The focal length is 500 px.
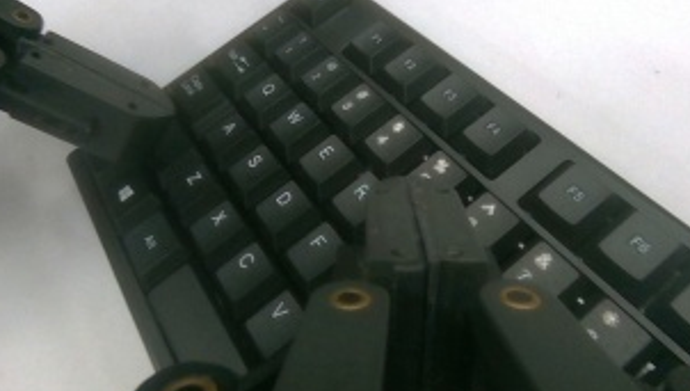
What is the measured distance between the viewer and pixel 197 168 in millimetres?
164

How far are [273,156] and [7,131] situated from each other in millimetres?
148

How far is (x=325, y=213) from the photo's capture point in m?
0.146

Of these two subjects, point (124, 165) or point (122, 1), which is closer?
point (124, 165)

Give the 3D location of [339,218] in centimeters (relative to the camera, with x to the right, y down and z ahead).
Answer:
(-0.1, 0.6, 14.2)

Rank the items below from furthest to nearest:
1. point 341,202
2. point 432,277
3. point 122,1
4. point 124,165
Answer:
point 122,1
point 124,165
point 341,202
point 432,277

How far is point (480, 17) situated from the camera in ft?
0.639

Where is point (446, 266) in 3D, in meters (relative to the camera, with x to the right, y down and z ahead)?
(0.015, 0.010, 0.073)

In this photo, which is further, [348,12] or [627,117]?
[348,12]

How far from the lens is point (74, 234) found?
18.8 centimetres

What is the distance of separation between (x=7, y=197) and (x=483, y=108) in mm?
190

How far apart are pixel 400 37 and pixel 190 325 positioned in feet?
0.369

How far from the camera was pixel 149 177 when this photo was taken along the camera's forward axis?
171mm

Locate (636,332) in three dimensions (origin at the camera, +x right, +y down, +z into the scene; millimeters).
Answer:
(63, 30, 105)

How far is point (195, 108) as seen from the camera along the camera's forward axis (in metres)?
0.178

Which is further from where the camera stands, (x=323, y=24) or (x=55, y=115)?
(x=323, y=24)

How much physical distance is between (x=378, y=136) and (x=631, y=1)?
4.62 inches

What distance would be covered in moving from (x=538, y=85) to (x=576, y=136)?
2.5 cm

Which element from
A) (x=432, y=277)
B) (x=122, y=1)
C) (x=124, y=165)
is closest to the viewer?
(x=432, y=277)

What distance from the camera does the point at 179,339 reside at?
0.448 ft

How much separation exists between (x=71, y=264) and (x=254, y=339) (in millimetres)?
92

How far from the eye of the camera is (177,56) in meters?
0.227

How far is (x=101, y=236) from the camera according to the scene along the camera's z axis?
16.6 centimetres
